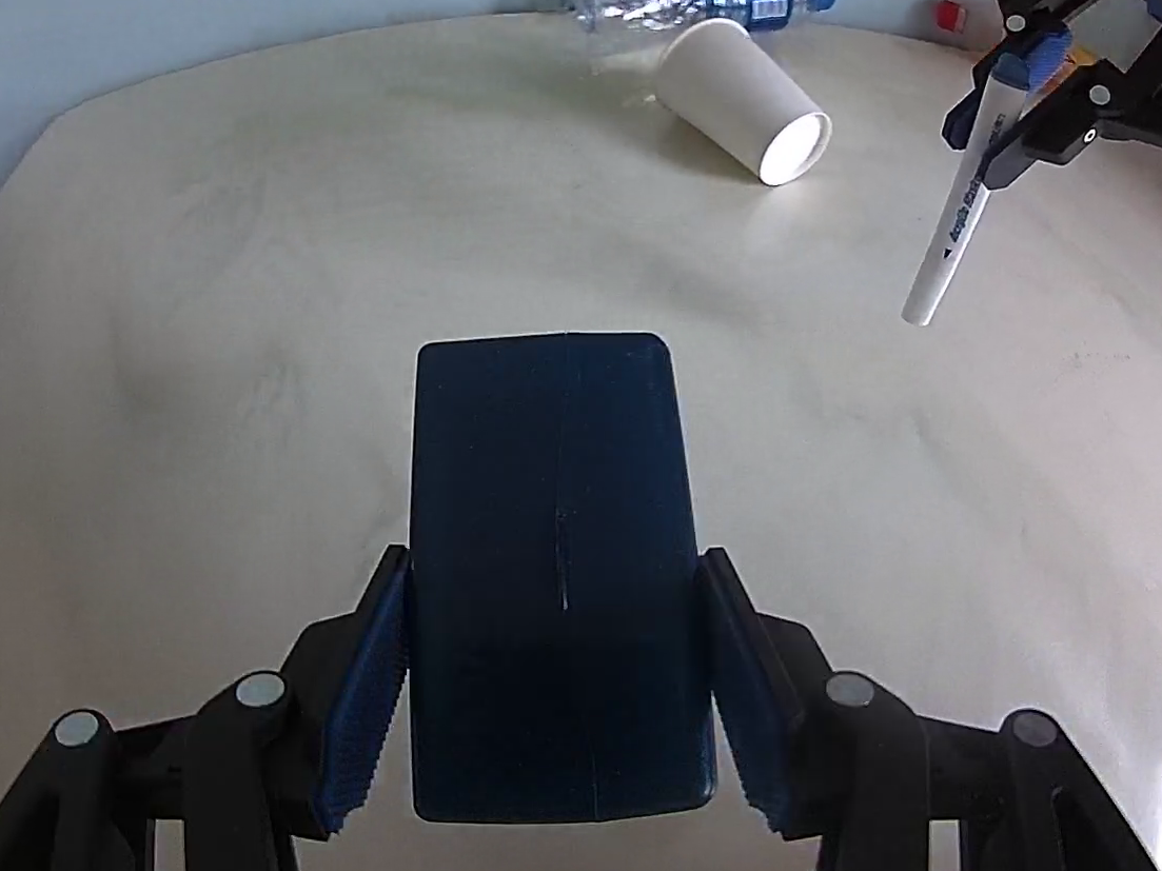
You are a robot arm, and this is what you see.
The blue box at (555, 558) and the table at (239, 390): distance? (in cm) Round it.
Close to 22 centimetres.
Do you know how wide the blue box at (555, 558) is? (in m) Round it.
It's about 0.05 metres across.
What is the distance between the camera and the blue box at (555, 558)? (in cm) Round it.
The blue box at (555, 558) sits about 11 centimetres away.
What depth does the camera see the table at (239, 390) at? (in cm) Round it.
27 centimetres, roughly.
